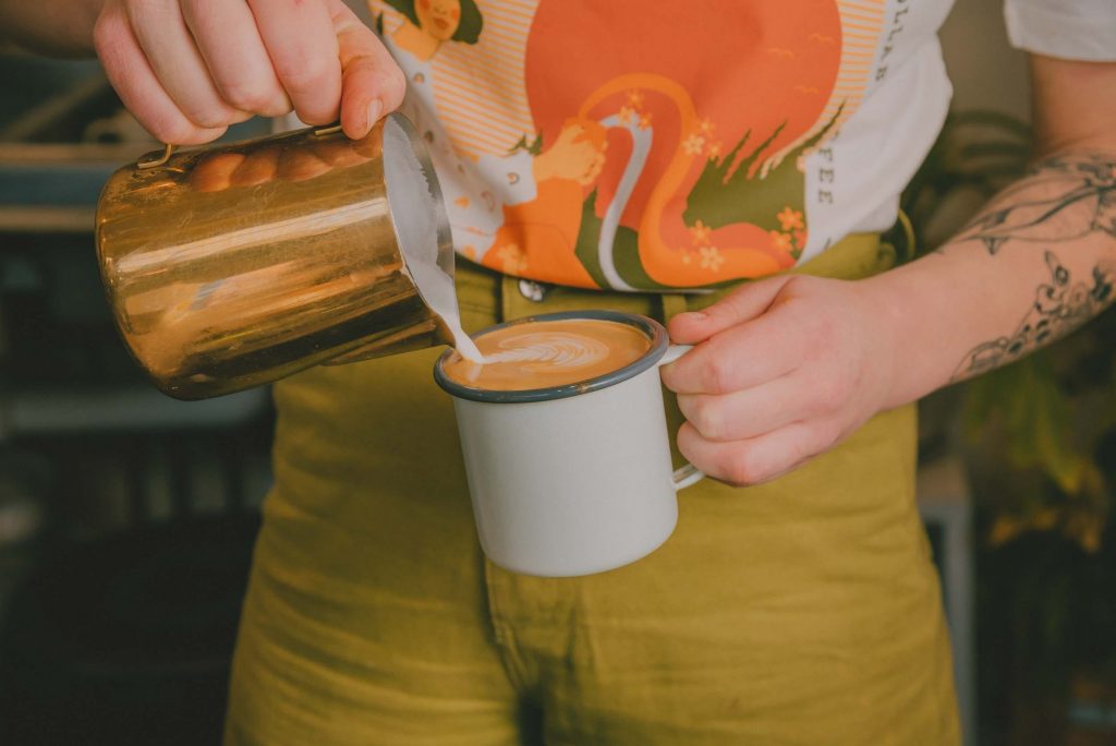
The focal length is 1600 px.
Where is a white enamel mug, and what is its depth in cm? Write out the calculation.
Pixel: (572, 462)
Endpoints: (499, 563), (664, 331)
Apparent size = √((664 - 499)² + (563 - 331)²) = 285 px
True size ≈ 10.3 cm
Distance from the camera = focal length · true size / apparent size = 1600 · 10.3 / 285 = 57.8 cm
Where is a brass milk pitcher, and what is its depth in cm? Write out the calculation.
Pixel: (270, 255)
Endpoints: (106, 289), (448, 223)
Apparent size = √((448 - 106)² + (289 - 223)²) = 348 px
True size ≈ 12.0 cm
Distance from the camera = focal length · true size / apparent size = 1600 · 12.0 / 348 = 55.2 cm
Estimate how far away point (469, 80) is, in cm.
64.0
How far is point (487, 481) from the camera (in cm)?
58.6
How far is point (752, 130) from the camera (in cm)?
63.6
